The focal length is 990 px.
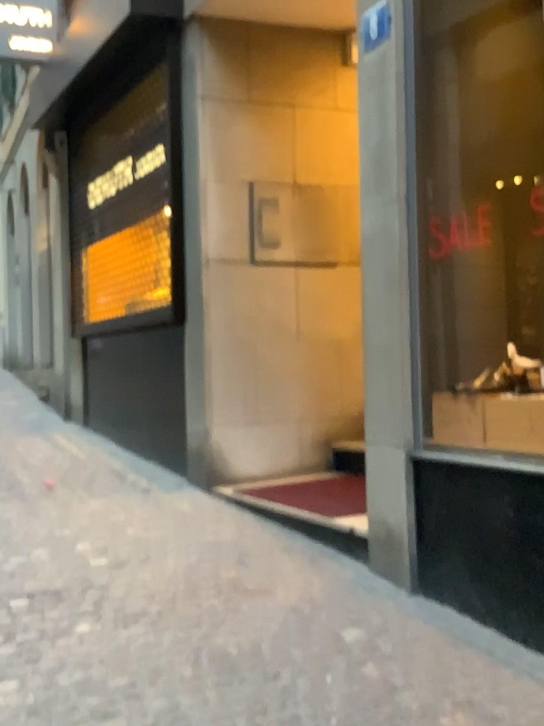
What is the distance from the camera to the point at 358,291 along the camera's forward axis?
4309 mm

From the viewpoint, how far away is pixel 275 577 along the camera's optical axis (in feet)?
13.7

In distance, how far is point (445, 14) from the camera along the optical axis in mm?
4169

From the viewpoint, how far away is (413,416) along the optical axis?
4082mm

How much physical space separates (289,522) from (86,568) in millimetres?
1149

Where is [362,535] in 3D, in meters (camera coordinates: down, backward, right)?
(0.77, -4.46, 0.40)

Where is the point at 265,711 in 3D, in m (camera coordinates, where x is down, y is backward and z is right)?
(1.01, -2.92, -0.02)

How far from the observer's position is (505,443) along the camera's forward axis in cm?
359

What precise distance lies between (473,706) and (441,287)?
1.74 m

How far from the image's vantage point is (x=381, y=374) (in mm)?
4203

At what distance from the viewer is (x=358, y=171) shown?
4.17 meters

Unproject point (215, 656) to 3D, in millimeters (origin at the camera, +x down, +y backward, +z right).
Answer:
(979, -3337, -191)

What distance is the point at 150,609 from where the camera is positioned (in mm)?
3776

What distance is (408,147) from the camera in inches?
160
